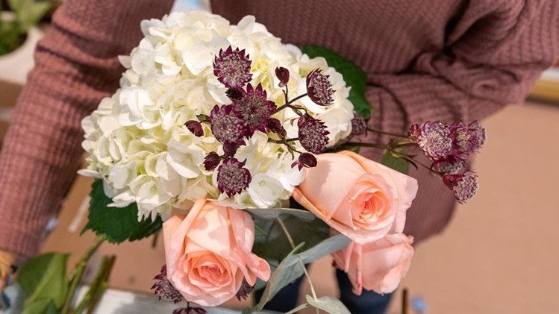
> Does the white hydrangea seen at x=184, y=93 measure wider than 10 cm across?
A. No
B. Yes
B.
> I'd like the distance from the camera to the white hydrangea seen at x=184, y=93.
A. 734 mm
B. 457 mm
B.
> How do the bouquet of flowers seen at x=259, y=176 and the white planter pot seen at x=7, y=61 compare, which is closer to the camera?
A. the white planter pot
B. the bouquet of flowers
B.
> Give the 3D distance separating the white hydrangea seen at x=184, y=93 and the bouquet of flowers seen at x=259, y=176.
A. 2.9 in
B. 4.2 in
A.
